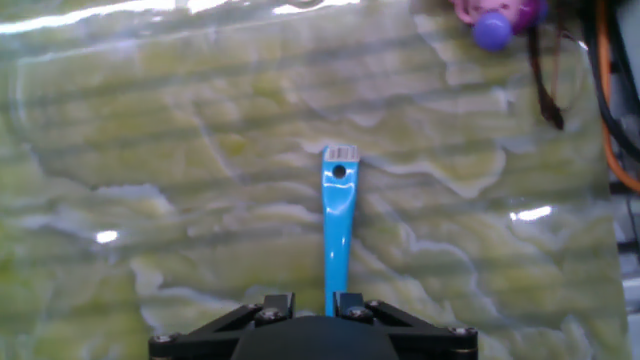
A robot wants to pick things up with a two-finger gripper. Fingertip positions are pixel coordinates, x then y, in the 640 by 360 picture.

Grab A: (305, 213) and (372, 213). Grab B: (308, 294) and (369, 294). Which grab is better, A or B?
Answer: A

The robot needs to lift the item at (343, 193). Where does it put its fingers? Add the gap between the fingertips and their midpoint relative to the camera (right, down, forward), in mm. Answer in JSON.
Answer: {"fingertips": [[308, 220], [369, 220]], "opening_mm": 43, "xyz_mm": [11, 31, 316]}

